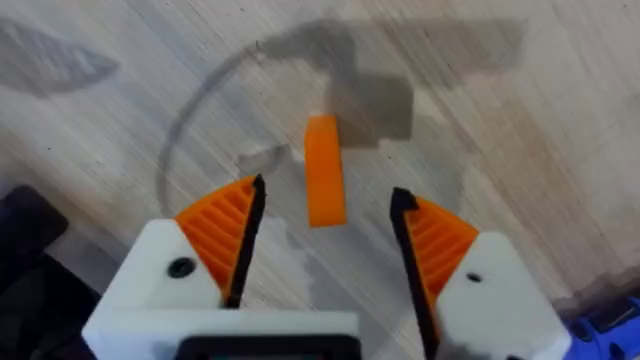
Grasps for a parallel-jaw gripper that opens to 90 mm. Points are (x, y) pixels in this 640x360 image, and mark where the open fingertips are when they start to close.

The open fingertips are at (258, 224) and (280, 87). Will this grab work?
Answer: No

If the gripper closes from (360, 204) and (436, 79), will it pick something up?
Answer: No

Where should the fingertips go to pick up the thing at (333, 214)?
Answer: [[289, 173], [361, 166]]

